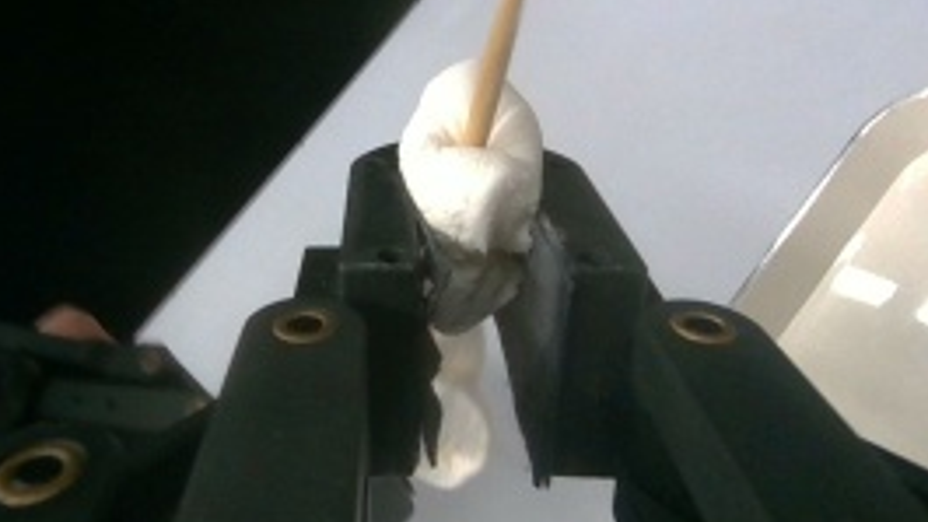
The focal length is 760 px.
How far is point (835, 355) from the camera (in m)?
0.21
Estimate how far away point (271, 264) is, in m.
0.44
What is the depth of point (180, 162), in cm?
100.3
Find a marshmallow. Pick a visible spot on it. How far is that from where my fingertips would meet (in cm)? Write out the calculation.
Where the fingertips would meet: at (444, 212), depth ≈ 11.2 cm
Marshmallow: at (471, 183), depth ≈ 9.0 cm
Forward = object depth − fingertip depth = 9.0 − 11.2 = -2.2 cm
Right of the fingertips ≈ 0.1 cm
Down from the fingertips ≈ -0.5 cm
Total distance = √(forward² + right² + down²) = √((-2.2)² + 0.1² + (-0.5)²) = 2.3 cm
